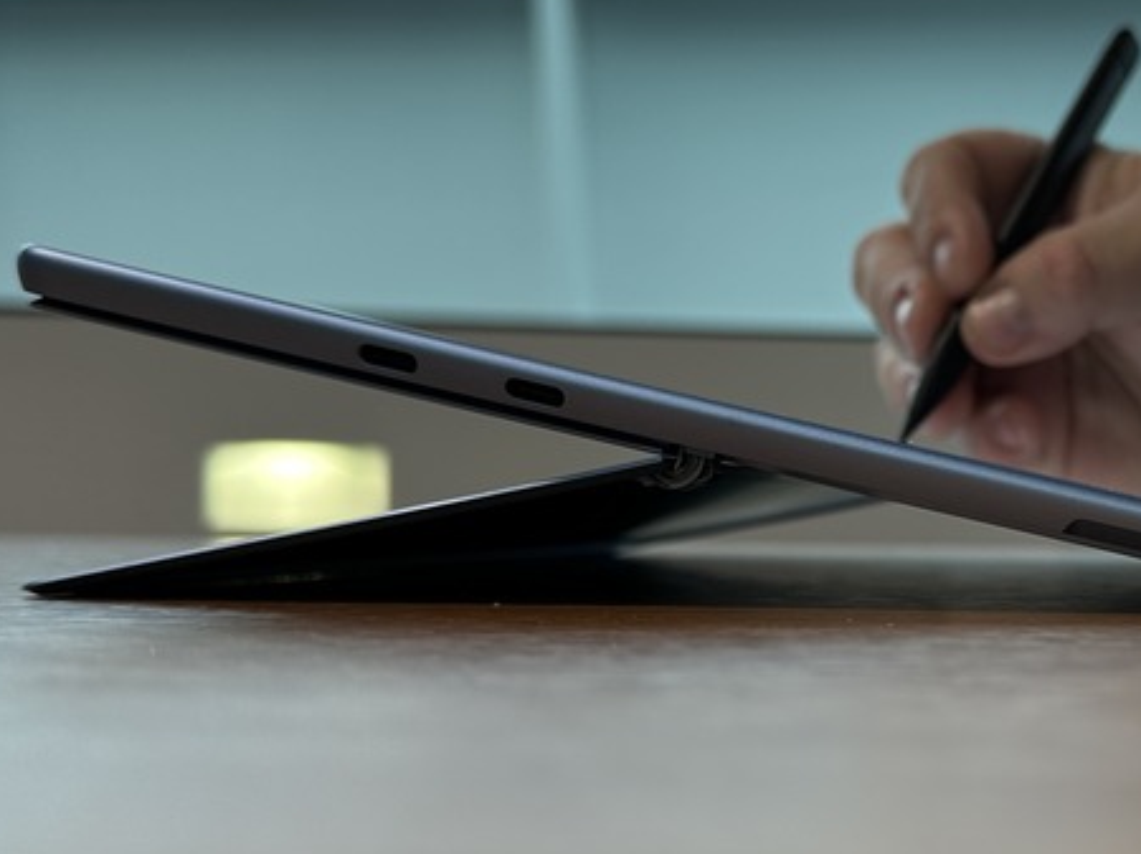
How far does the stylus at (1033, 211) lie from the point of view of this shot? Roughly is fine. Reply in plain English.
The distance from the camera to the stylus at (1033, 211) is 55cm.
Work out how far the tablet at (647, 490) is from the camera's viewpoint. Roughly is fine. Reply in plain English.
The tablet at (647, 490) is at a depth of 35cm.
